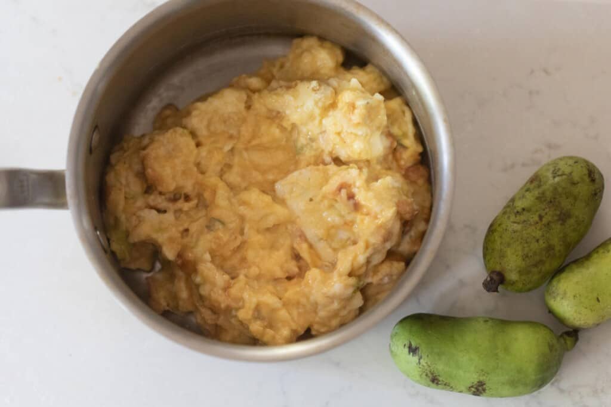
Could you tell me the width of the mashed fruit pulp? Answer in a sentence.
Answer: The mashed fruit pulp is approximately 16.7 cm in width.
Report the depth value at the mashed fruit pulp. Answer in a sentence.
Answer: The distance between the lens and the mashed fruit pulp is 56.8 cm.
